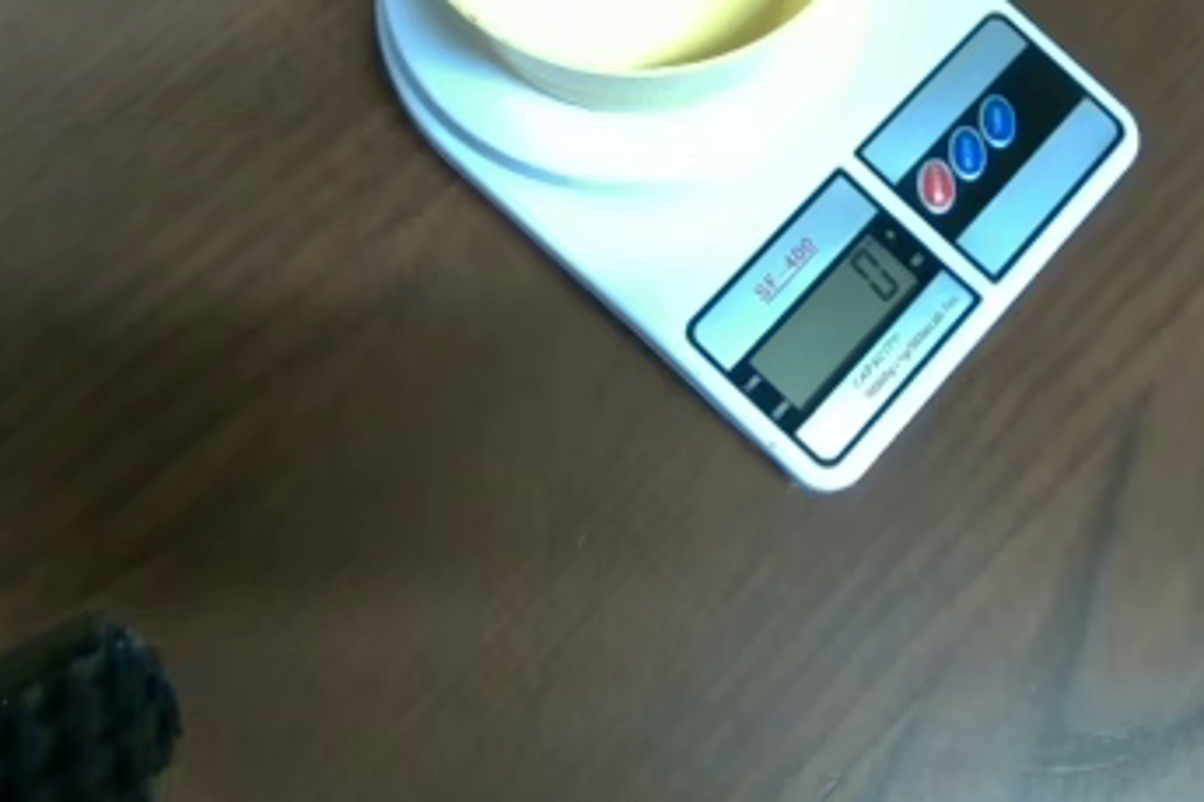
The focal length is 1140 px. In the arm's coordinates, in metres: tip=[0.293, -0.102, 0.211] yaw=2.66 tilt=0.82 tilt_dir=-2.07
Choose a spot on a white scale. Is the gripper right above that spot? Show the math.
White scale: pixel (813, 222)
Going straight down, the gripper lands at: (687, 708)
Error right in the image: about 0.033 m
Error up in the image: about 0.129 m
Image right, in the arm's axes = (cos(yaw), sin(yaw)) = (cos(2.66), sin(2.66)) = (-0.886, 0.463)
Image up, in the arm's axes = (-sin(yaw), cos(yaw)) = (-0.463, -0.886)
Move = error right * image right + error up * image up = 0.033 * (-0.886, 0.463) + 0.129 * (-0.463, -0.886) = (-0.089, -0.099) m
New position = tip + move = (0.293, -0.102) + (-0.089, -0.099) = (0.204, -0.201) m
Distance to move = sqrt((-0.089)^2 + (-0.099)^2) = 0.133 m
Lined up (within 0.02 m)? 0.133 >= 0.02, so no
